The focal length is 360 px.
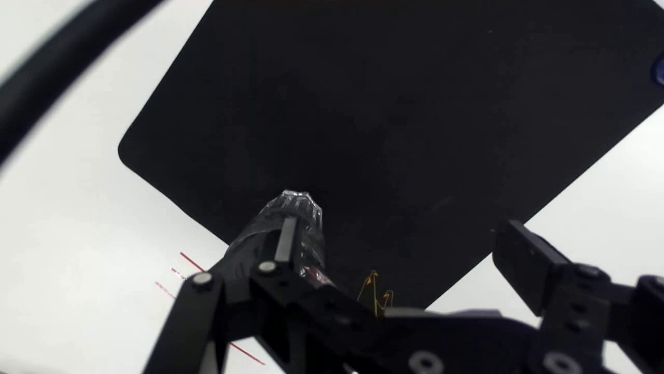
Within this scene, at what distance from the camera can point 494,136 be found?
343 millimetres

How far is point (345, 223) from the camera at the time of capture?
378mm

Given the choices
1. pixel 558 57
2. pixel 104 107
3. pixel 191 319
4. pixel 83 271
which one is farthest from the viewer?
pixel 83 271

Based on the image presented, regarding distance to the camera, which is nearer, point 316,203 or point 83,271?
point 316,203

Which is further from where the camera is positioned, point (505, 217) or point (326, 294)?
point (505, 217)

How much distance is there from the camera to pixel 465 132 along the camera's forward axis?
343mm

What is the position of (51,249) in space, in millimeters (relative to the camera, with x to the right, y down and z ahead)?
(-316, 72, 409)

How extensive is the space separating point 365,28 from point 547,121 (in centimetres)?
19.2

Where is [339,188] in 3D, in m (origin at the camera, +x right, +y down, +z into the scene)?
(0.013, 0.002, 0.367)

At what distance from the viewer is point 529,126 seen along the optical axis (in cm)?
33.9

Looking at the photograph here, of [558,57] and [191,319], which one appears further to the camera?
[558,57]

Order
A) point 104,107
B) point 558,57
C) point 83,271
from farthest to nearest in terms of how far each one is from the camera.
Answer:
point 83,271
point 104,107
point 558,57

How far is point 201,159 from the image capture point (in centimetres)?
36.5

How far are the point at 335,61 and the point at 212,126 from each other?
0.137m

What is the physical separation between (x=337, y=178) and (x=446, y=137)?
0.114 metres

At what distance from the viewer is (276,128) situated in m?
0.352

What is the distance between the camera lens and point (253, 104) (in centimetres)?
34.6

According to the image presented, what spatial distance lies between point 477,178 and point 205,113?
27.9 cm

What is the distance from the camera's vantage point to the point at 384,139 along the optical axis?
349mm

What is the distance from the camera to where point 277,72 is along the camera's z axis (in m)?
0.336

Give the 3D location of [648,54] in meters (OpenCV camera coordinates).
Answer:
(0.285, -0.117, 0.315)

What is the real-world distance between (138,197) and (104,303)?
0.151m

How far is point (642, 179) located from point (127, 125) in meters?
0.516
